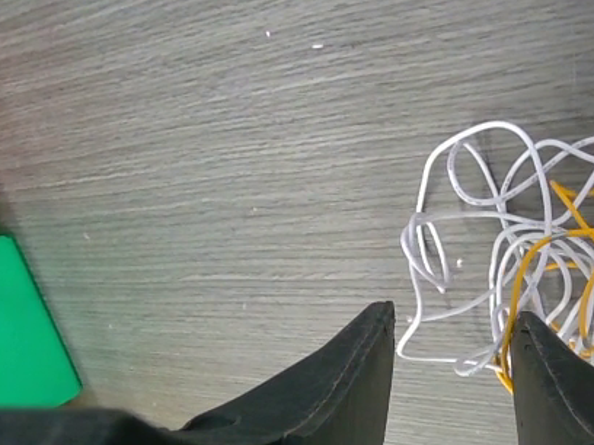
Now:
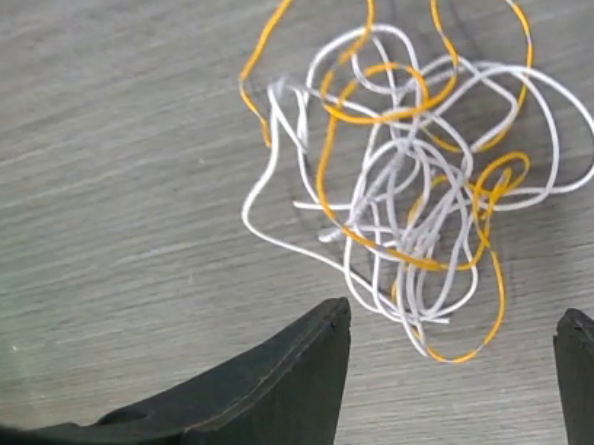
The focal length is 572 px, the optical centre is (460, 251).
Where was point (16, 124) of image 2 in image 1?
[106, 149]
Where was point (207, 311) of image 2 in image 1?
[257, 336]
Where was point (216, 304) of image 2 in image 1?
[264, 332]
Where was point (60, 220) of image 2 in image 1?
[141, 235]
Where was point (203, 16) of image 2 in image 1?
[257, 81]
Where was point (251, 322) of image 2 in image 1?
[292, 352]
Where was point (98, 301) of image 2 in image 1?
[171, 307]
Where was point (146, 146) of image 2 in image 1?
[208, 188]
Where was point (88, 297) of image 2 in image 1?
[163, 301]
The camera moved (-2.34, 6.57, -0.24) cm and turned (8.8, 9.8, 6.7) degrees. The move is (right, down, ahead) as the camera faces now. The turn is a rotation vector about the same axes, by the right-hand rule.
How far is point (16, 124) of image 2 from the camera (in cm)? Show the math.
In image 1: (106, 149)
Lens distortion: too large to triangulate
Depth ≈ 23.4 cm
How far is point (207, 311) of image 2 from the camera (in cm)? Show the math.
In image 1: (257, 336)
Lens distortion: small
Without the rotation = (257, 336) rotated by (-8.8, -9.8, -6.7) degrees = (146, 472)
Shift in y = 472 - 311 = 161 px
Pixels from centre = 472 - 251 = 221 px
Depth = (focal length * move down - pixels from centre * move ahead) / shift = (572 * 6.57 - 221 * (-0.24)) / 161 = (3758.04 - (-53.04)) / 161 = 3811.08 / 161 = 23.7 cm
